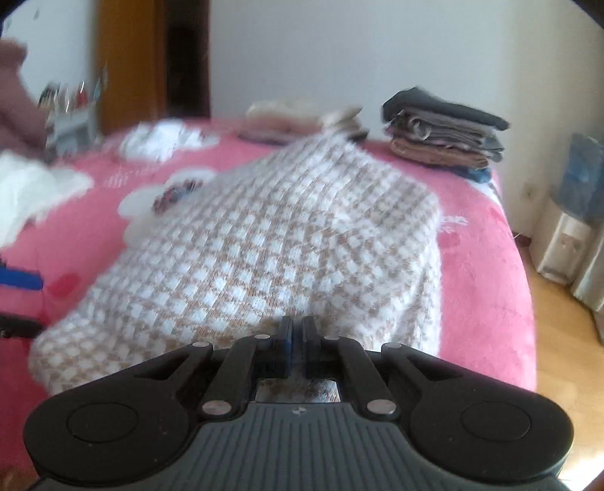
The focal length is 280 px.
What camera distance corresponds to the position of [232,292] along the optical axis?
142 millimetres

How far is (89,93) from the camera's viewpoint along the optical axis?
135.5 centimetres

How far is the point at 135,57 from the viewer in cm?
154.2

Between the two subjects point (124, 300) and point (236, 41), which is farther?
point (236, 41)

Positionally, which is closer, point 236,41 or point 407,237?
point 407,237

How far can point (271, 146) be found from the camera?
24.95 inches

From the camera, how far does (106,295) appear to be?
0.453ft

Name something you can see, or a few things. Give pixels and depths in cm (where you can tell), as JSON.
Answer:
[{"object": "water dispenser", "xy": [574, 227]}, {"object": "folded cream-and-tan checked sweater", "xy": [264, 246], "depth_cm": 16.0}, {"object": "pink flowered bed cover", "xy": [483, 283], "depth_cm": 23.6}]

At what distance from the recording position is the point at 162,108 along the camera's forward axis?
213.7cm

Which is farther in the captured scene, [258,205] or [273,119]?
[273,119]

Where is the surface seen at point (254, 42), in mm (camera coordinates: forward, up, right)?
(1401, 1391, -292)

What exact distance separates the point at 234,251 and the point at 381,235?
8.9 cm

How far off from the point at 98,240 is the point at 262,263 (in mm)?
291

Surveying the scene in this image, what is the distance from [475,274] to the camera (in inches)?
9.75

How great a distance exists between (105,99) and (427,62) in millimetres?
2139

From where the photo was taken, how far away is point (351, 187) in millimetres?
194

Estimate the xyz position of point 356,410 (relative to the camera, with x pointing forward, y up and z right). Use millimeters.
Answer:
(57, -35, 13)

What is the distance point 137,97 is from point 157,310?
8.201 ft
